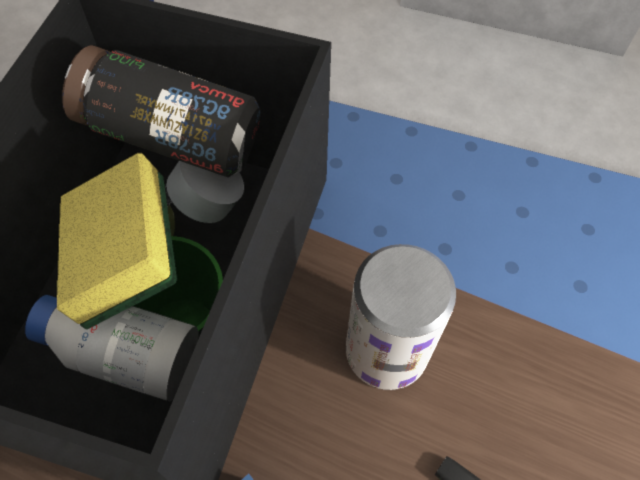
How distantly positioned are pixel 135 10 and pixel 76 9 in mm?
47

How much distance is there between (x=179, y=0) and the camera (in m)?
1.81

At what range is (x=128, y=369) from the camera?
39.0 centimetres

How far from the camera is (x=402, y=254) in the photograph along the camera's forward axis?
1.416 ft

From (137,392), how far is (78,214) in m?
0.16

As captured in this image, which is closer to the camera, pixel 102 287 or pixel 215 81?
pixel 102 287

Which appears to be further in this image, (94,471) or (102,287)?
(94,471)

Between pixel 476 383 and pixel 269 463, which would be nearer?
pixel 269 463

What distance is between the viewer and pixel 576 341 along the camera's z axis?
1.748 ft

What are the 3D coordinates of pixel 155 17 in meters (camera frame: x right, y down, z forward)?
(-0.121, -0.163, 0.481)

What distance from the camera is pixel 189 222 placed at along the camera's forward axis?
1.902ft

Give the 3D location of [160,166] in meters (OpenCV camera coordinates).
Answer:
(-0.148, -0.068, 0.609)

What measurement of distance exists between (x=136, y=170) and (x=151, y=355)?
11.8cm

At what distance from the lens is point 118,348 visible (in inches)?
15.36

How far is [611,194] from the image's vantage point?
0.61 metres

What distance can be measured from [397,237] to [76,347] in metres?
0.29

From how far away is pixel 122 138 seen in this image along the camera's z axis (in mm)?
461

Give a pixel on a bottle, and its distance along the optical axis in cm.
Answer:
[118, 346], 39.0 cm

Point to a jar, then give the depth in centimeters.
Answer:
(161, 110), 44.0 centimeters
